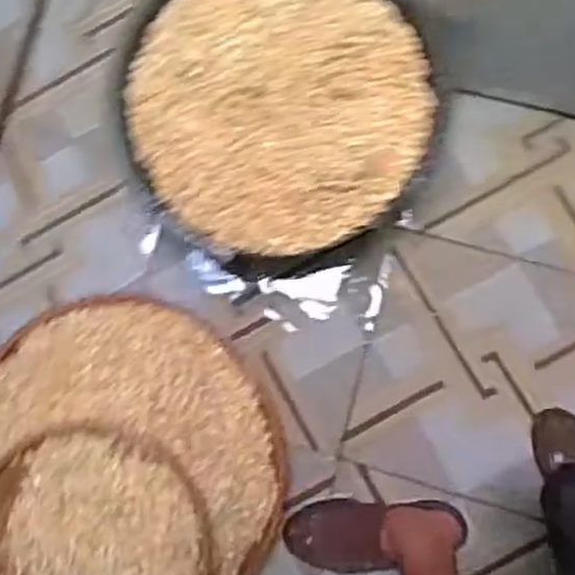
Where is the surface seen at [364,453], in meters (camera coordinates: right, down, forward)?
(0.124, 0.271, 1.293)

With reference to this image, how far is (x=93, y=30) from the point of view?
1367mm

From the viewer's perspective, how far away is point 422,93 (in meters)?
1.097

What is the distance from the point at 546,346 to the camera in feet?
4.267

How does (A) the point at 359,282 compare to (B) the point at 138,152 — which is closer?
(B) the point at 138,152

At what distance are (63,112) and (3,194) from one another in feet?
0.633

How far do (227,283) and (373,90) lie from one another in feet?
1.414

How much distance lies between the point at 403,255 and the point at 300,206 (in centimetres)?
27.3

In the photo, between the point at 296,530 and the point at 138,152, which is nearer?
the point at 138,152

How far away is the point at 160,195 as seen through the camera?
110.8 cm

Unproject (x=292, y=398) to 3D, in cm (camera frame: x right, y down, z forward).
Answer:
(0.6, 18.4, 128.7)

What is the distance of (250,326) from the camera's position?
4.292 ft

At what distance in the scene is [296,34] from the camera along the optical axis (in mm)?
1067

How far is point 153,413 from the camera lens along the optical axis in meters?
1.167

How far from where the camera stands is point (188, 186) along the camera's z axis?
3.546ft

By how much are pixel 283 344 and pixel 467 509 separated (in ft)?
1.263

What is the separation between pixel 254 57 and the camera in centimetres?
106.6

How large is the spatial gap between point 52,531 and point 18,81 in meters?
0.786

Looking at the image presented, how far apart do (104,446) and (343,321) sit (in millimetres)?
450

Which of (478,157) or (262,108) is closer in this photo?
(262,108)

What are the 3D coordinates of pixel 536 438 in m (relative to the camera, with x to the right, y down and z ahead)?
(0.394, 0.238, 1.285)
